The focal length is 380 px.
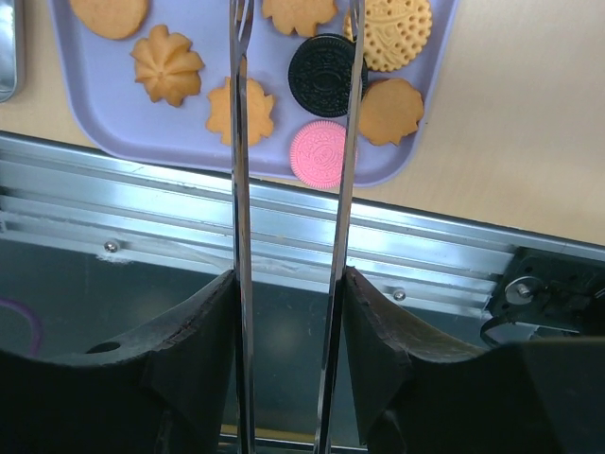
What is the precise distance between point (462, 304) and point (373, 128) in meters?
0.18

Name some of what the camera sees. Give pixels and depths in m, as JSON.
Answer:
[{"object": "tray", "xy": [95, 90], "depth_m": 0.235}]

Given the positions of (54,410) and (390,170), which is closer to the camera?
(54,410)

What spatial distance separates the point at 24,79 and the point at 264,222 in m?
0.18

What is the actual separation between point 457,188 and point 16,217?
335 millimetres

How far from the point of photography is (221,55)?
22.2 cm

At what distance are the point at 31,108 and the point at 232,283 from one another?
8.55 inches

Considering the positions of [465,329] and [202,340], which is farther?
[465,329]

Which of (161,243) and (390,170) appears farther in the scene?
(161,243)

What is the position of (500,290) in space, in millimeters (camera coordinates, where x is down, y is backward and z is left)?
(53, -325, -172)

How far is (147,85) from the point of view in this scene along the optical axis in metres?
0.23

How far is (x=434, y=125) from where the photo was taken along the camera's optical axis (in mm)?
244

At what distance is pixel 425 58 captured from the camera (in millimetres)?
218

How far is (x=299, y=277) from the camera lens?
0.31m

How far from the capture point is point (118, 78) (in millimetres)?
231

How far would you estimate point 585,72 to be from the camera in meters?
0.23

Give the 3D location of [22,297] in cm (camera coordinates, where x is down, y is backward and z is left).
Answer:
(6.0, -32.8, 25.1)

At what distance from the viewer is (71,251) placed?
30.3 centimetres
